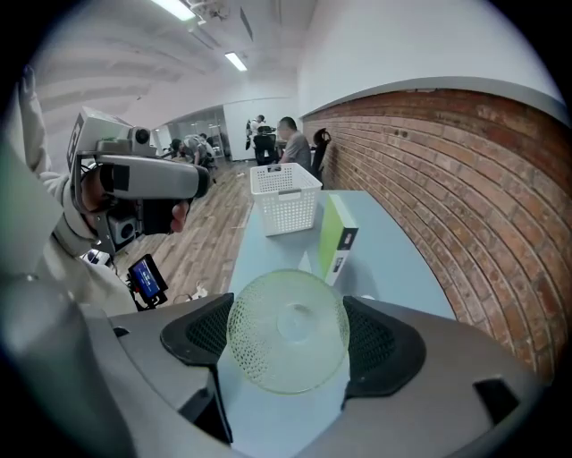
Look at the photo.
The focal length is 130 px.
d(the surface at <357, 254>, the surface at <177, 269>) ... 1.8 m
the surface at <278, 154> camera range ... 3.3 m
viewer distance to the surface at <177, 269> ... 1.3 m
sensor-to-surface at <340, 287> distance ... 0.4 m
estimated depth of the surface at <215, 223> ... 1.9 m
